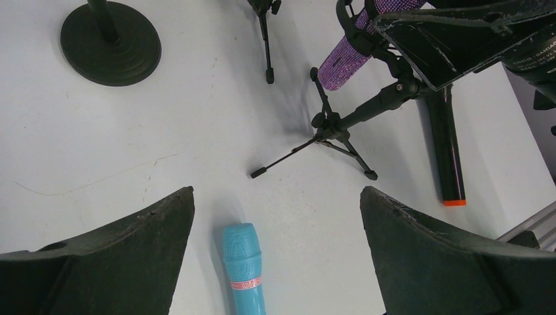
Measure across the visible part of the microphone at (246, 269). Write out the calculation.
True size ≈ 4.0 cm
Endpoints: (226, 271), (261, 268)
Size in the image = √((261 − 226)² + (271 − 268)²) = 35 px
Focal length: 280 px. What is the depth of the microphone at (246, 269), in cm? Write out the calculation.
Depth = focal length × true size ÷ size in the image = 280 × 4.0 ÷ 35 = 32.0 cm
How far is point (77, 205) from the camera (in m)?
0.310
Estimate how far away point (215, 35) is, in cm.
40.6
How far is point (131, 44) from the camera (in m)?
0.348
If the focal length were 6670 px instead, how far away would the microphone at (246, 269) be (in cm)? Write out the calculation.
Depth = focal length × true size ÷ size in the image = 6670 × 4.0 ÷ 35 = 762.3 cm
